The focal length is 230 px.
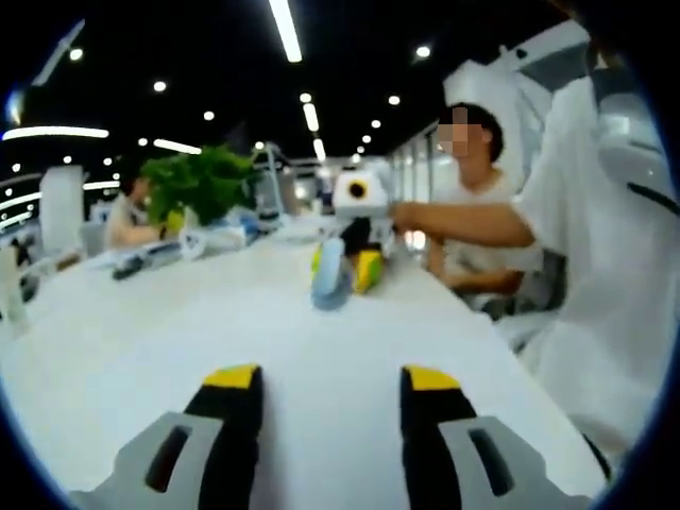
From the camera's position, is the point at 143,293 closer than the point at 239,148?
Yes

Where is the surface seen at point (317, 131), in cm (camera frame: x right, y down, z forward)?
(-51.2, -322.6, 478.7)

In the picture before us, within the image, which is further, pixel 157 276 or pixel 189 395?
pixel 157 276

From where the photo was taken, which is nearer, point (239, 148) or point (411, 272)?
point (411, 272)

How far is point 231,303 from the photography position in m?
0.22

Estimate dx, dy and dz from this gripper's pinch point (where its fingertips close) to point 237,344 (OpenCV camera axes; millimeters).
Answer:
(-74, 10, 28)

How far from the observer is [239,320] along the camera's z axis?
0.617 feet

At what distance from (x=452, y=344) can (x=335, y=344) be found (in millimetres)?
86

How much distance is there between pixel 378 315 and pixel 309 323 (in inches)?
2.39

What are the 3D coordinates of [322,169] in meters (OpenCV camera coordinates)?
(-0.465, -2.790, 6.224)

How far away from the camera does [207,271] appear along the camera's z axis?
329mm

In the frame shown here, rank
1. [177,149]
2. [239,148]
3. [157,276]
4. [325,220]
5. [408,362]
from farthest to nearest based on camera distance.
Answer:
1. [177,149]
2. [239,148]
3. [325,220]
4. [157,276]
5. [408,362]

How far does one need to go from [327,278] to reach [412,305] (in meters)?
0.09

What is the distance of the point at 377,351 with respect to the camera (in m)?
0.15

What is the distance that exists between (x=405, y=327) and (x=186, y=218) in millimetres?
512

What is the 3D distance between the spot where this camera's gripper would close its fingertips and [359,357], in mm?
26

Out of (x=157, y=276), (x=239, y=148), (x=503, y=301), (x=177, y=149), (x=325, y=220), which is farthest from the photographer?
(x=177, y=149)

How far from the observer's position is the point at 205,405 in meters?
0.06

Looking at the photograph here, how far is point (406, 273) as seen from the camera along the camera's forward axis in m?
0.30

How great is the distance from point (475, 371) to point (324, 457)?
103 millimetres

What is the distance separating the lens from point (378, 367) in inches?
5.14

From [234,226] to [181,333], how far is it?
0.37m

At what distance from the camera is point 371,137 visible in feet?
17.16

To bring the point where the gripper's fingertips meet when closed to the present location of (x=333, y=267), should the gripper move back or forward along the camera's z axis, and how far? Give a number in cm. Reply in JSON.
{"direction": "forward", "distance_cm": 7.6}

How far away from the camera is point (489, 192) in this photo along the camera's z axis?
0.45m

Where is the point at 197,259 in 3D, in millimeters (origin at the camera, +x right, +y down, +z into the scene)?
(-296, -11, 410)

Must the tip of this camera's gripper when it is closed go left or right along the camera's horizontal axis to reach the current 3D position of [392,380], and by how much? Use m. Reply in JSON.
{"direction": "right", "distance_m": 0.034}
